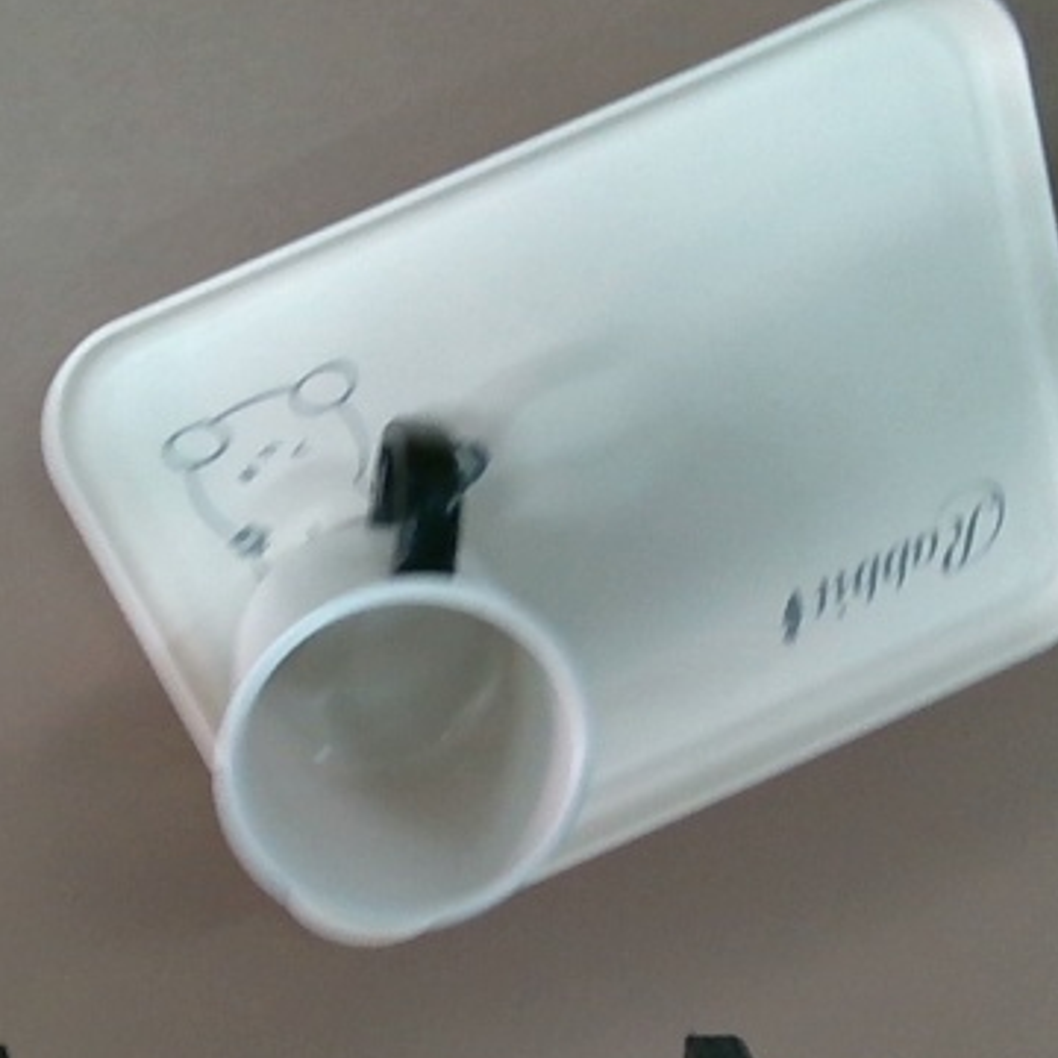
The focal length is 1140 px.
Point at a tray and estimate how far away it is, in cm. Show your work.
Pixel: (889, 304)
Edge pixels: (492, 159), (762, 778)
Size in pixels = √((762 - 492)² + (778 - 159)²) = 675 px
Real size ≈ 22.3 cm
Distance from the camera = focal length · real size / size in pixels = 1140 · 22.3 / 675 = 37.7 cm
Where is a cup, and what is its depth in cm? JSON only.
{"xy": [404, 750], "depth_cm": 37.6}
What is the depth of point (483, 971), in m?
0.410
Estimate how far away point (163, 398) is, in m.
0.331
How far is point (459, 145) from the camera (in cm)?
32.3
